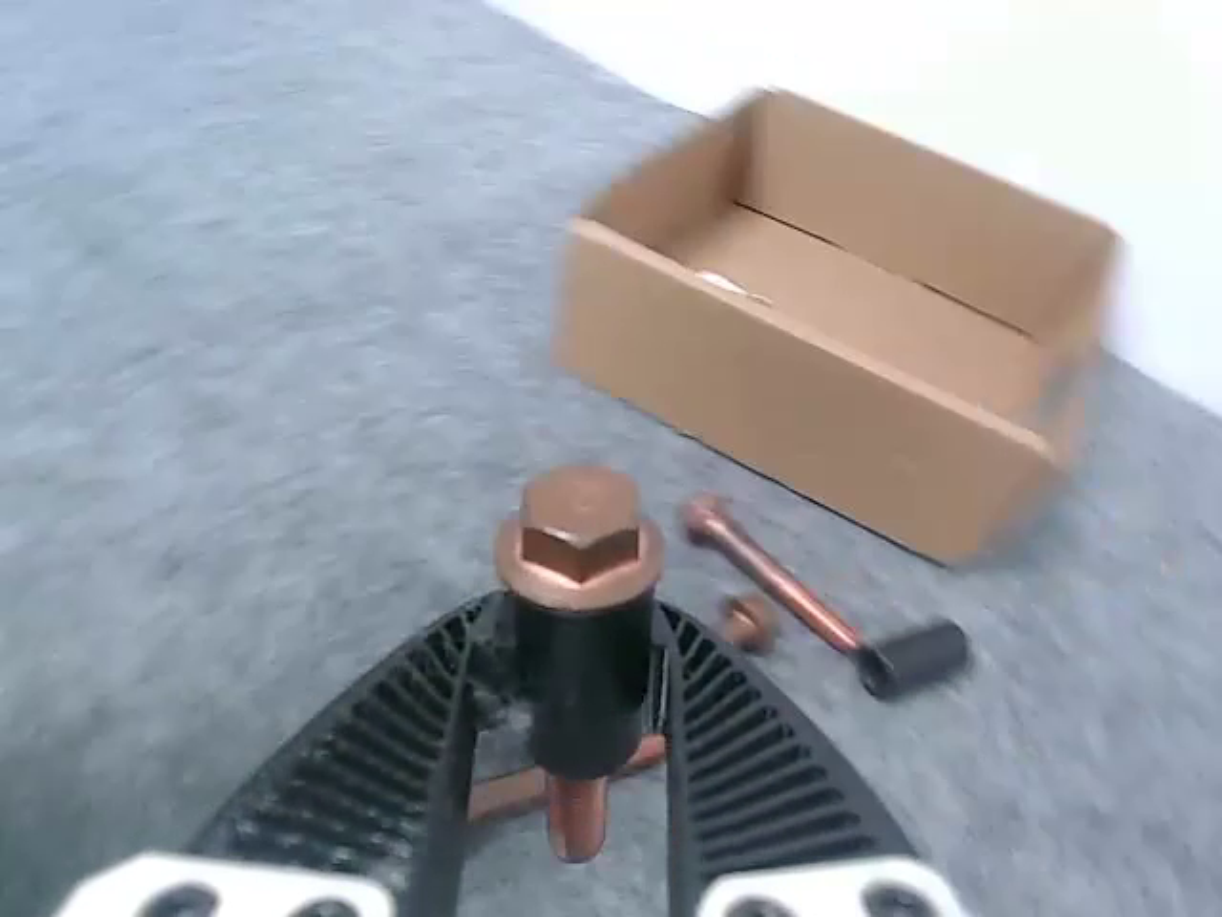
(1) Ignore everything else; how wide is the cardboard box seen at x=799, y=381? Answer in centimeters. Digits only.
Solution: 19.6
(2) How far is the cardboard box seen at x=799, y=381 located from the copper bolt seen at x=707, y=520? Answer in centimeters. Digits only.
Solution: 5.9
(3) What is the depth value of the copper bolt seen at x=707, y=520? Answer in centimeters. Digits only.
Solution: 30.1
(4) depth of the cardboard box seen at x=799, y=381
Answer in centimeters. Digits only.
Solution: 30.2
